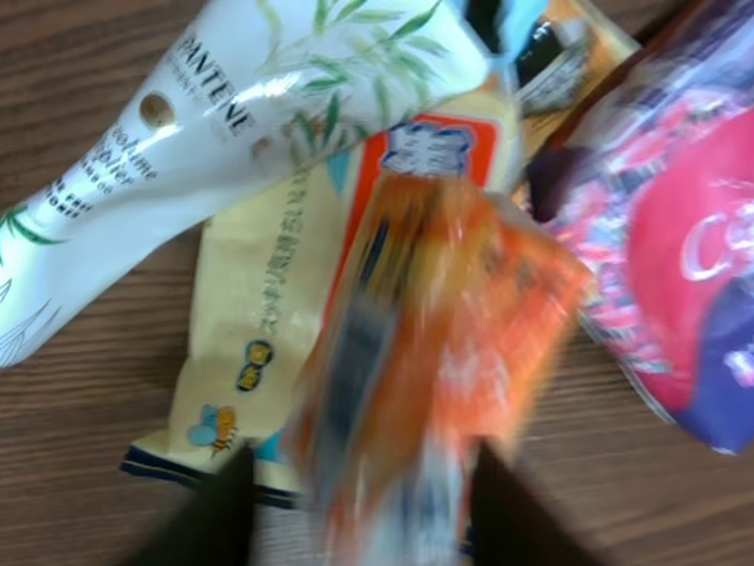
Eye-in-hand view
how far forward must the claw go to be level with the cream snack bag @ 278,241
To be level with the cream snack bag @ 278,241, the gripper must still advance 8.9 cm.

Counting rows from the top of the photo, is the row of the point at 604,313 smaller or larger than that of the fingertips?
The row number is smaller for the point at 604,313.

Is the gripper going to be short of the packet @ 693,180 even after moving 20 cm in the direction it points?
No

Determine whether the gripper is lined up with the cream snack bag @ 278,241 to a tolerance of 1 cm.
No

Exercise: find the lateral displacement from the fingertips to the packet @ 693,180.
Taken left-right from the claw, the packet @ 693,180 is located 10.0 cm to the right.

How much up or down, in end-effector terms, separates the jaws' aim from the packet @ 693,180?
The up/down offset of the packet @ 693,180 from the tool axis, in the tool frame, is 3.4 cm up.

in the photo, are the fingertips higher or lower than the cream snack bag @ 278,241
In the photo, the fingertips appear lower than the cream snack bag @ 278,241.

